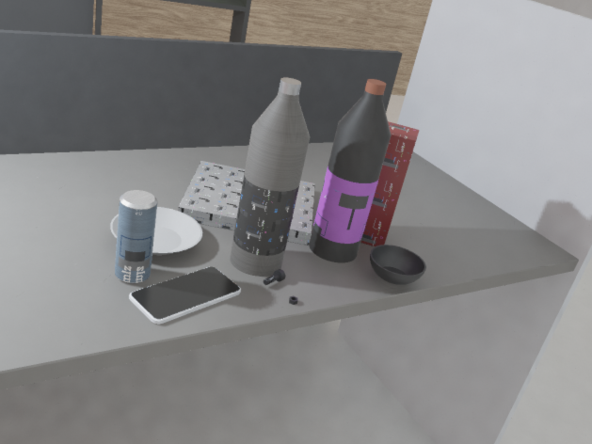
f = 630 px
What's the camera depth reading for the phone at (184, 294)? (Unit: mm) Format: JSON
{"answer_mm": 919}

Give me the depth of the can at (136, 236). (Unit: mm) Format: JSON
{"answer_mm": 888}

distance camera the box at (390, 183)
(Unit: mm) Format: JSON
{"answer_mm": 1119}

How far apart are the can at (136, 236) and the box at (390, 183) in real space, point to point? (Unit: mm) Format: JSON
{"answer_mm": 464}

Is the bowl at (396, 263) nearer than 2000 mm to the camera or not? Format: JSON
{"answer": true}

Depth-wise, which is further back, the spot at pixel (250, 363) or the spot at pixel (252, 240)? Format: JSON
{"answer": "spot at pixel (250, 363)"}

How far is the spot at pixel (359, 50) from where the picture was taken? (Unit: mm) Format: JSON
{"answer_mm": 1640}

